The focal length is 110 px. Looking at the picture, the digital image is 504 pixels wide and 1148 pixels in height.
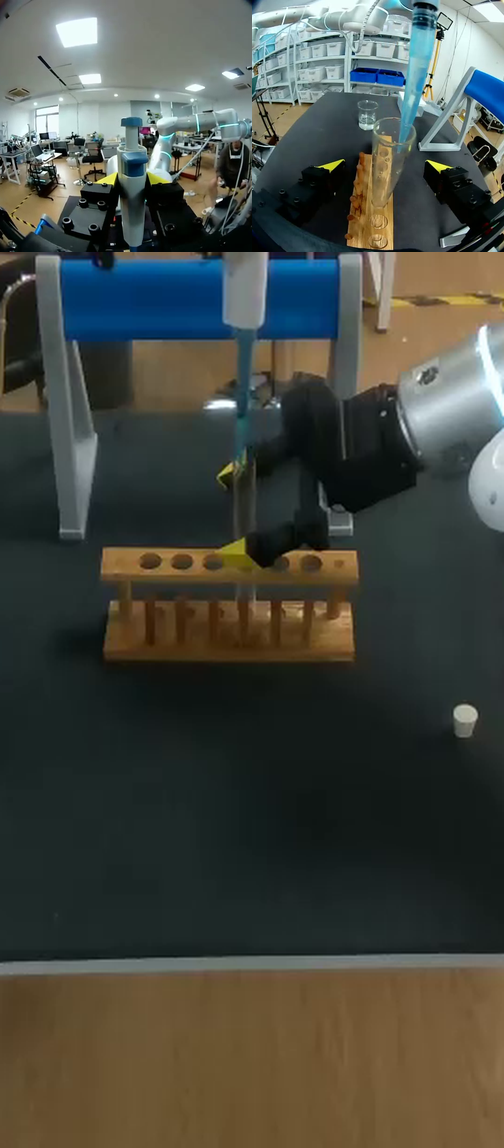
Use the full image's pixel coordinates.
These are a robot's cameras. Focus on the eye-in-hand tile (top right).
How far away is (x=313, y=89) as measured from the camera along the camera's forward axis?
1834mm

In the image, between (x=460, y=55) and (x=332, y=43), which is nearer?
(x=332, y=43)

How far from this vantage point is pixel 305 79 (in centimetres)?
166.6

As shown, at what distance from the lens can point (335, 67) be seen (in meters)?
1.531

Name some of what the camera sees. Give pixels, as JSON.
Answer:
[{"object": "upright test tube", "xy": [386, 157]}]

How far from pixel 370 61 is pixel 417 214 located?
2.284 m

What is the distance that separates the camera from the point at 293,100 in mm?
1893

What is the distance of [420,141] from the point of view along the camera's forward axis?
1.140ft

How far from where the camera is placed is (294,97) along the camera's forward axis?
194.5 centimetres

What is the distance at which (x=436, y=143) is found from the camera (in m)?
0.348

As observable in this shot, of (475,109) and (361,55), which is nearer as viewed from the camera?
(361,55)

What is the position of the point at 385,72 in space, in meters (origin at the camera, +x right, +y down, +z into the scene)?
(0.123, -1.017, 1.943)

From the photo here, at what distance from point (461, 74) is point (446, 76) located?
0.471 meters

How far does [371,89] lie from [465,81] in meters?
1.955

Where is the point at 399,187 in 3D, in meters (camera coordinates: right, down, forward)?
(0.045, 0.139, 0.218)

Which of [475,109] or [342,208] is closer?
[342,208]

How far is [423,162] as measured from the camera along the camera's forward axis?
0.279 metres

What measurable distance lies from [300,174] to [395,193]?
23.2 centimetres
